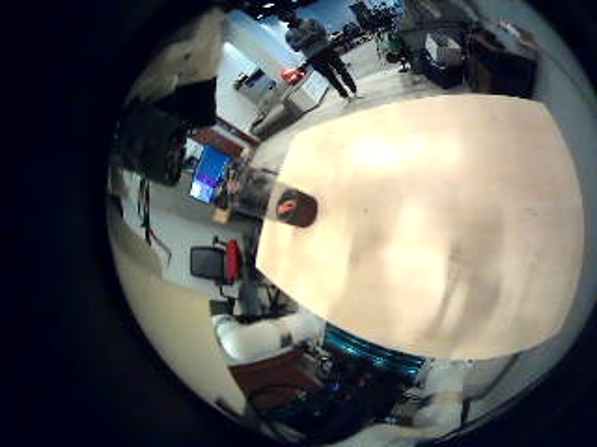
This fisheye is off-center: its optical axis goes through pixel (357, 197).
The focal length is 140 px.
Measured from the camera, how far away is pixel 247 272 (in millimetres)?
1538

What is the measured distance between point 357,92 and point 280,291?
3.07 m

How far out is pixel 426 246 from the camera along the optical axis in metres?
0.28

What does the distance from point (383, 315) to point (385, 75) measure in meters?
2.80

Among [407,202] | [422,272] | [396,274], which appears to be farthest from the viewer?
[407,202]

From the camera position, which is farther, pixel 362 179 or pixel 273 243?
pixel 273 243

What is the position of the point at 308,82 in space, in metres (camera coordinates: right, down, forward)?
(-0.936, -2.163, 2.092)

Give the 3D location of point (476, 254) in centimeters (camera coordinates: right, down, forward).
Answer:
(24.4, 11.8, 21.9)

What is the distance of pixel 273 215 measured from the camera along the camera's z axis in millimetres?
340

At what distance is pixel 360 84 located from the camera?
2.02 m

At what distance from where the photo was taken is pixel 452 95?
355mm

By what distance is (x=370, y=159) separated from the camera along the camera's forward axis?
0.43 metres

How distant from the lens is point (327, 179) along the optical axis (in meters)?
0.49

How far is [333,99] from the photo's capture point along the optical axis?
2.23 metres

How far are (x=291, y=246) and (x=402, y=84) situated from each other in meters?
2.23

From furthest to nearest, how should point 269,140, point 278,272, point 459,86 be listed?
point 269,140
point 459,86
point 278,272

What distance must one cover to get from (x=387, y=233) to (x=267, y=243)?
1.785 ft

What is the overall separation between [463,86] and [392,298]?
2.14m

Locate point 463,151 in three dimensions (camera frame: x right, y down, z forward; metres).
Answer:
(0.270, -0.115, 0.295)

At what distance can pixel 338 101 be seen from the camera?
210.9 centimetres

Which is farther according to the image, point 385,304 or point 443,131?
point 443,131

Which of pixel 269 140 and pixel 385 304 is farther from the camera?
pixel 269 140

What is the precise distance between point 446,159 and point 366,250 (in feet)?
1.01
